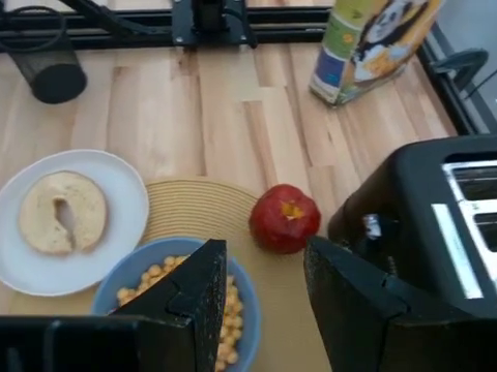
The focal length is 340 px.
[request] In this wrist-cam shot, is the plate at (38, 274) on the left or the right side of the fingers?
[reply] Left.
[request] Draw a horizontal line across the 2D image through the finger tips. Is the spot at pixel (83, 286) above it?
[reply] No.
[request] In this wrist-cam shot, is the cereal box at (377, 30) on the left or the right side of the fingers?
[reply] Right.
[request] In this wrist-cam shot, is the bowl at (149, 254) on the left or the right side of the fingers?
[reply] Left.
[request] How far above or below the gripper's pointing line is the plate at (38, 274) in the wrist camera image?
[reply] Down 6.5 in.
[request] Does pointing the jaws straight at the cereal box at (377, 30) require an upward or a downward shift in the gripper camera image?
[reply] Up.
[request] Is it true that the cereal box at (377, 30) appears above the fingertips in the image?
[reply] Yes.
